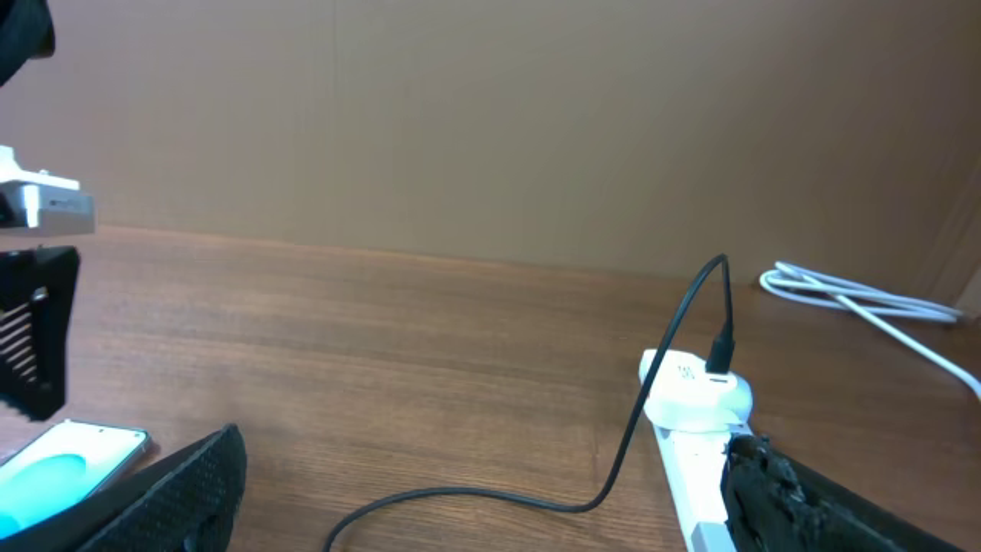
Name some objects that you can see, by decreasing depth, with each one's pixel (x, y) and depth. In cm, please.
white cable: [788, 281]; 61.2 cm
black cable: [722, 348]; 34.4 cm
white plastic device: [693, 413]; 33.3 cm
white smartphone: [71, 460]; 30.5 cm

